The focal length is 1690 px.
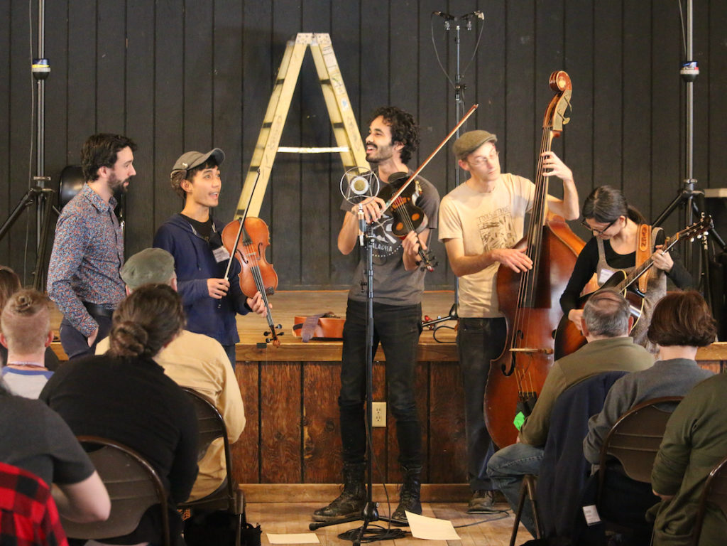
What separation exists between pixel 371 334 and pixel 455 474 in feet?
4.85

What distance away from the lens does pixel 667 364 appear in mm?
4177

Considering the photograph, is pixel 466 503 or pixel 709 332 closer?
pixel 709 332

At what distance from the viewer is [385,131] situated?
642cm

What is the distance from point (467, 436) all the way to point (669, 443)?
3.00 m

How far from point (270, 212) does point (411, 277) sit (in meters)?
5.67

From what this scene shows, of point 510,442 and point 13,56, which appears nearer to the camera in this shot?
point 510,442

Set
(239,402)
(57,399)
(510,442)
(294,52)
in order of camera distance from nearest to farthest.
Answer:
1. (57,399)
2. (239,402)
3. (510,442)
4. (294,52)

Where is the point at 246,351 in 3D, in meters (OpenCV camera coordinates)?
(-0.48, 0.32, 6.96)

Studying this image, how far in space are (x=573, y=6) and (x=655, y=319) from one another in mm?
8089

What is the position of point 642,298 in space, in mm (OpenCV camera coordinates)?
(977, 91, 5923)

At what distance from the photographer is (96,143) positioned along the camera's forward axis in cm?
616

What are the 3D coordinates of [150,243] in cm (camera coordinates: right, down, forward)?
(-152, -21, 1203)

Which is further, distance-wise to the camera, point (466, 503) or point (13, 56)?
point (13, 56)

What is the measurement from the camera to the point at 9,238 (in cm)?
1181

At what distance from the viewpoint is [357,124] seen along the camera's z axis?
1198 centimetres

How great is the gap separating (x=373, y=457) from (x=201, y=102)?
528 cm

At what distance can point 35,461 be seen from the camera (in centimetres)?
269

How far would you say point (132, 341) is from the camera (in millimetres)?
3698

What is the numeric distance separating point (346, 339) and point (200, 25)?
5.70m

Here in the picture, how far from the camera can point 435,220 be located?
6.44 metres

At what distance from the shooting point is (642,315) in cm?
587

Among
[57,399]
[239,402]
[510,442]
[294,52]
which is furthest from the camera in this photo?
[294,52]
